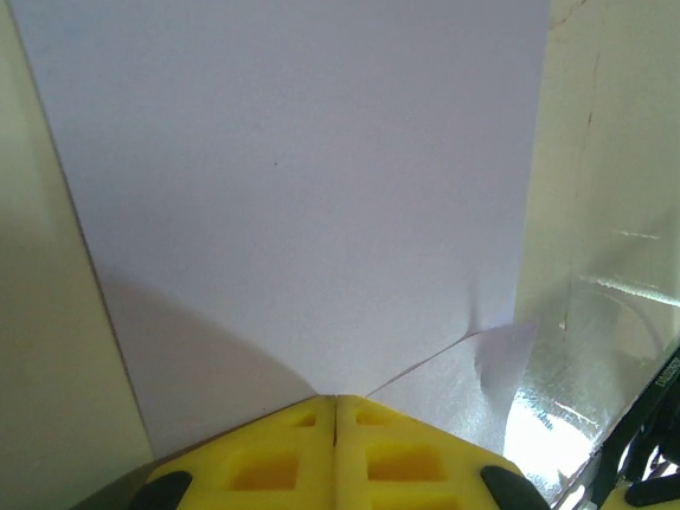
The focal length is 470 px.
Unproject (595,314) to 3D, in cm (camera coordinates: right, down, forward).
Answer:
(10.6, 2.5, 19.5)

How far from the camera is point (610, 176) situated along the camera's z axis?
0.16 meters

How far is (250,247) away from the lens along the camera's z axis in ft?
0.23

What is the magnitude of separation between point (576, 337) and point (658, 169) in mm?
80

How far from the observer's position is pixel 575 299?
17.2 cm

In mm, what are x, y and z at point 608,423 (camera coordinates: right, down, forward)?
(158, 99, 278)

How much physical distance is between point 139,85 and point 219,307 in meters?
0.03

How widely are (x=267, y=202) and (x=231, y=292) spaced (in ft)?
0.05

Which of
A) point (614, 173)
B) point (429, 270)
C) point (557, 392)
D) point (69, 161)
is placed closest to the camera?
point (69, 161)

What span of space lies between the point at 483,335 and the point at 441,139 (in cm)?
6.2

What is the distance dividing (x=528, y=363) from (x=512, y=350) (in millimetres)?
18

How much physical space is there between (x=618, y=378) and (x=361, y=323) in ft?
0.75

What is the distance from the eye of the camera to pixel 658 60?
6.31 inches

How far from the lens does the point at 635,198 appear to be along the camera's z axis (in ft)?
0.61

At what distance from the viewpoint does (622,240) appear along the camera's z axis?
0.19 metres

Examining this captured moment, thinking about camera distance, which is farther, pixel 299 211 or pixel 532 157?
pixel 532 157

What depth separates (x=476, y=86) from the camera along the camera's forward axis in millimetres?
96

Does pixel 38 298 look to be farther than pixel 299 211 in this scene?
No

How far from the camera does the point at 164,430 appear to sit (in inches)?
2.73

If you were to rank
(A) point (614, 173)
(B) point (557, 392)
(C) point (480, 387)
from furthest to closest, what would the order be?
(B) point (557, 392) → (A) point (614, 173) → (C) point (480, 387)

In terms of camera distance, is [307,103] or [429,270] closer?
[307,103]

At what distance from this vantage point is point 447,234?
10.4 centimetres

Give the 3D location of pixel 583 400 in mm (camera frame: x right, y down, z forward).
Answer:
(115, 69, 222)
